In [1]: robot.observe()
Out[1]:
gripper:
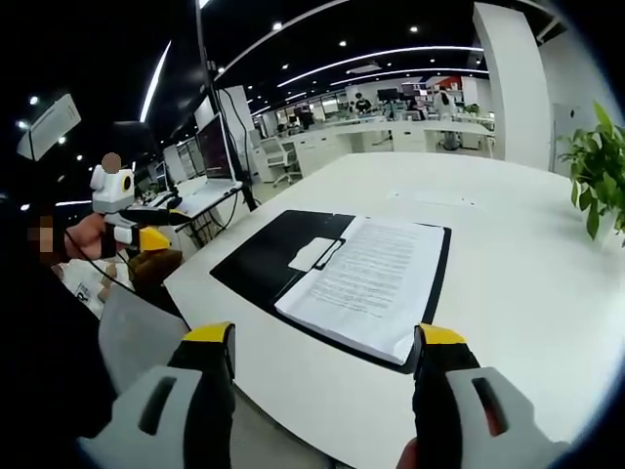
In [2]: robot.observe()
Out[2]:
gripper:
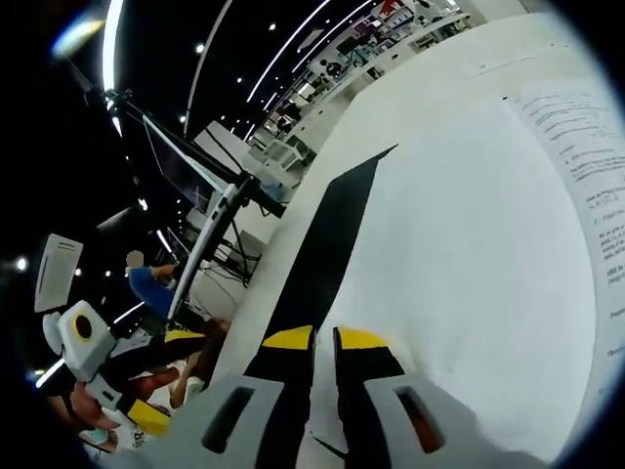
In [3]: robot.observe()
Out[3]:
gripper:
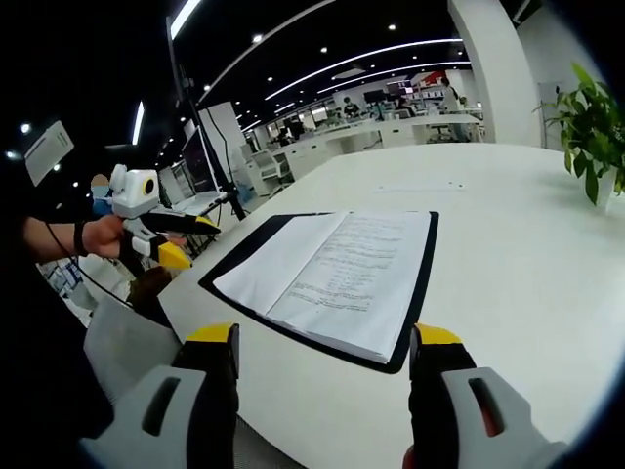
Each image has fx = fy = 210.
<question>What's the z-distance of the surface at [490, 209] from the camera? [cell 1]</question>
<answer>Roughly 40.0 cm</answer>
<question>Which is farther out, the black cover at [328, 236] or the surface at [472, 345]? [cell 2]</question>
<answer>The black cover at [328, 236]</answer>
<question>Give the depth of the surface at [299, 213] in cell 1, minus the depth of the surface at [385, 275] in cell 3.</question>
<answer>34.5 cm</answer>
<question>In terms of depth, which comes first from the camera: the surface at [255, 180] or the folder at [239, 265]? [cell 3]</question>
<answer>The folder at [239, 265]</answer>
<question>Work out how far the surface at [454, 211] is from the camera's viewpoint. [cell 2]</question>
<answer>Roughly 11.9 cm</answer>
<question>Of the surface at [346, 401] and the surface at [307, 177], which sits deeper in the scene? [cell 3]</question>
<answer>The surface at [307, 177]</answer>
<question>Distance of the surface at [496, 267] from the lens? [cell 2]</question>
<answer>Roughly 7.7 cm</answer>
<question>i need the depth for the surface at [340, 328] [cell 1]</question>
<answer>Roughly 25.8 cm</answer>
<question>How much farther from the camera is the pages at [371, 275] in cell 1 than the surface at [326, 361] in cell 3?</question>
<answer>12.5 cm</answer>
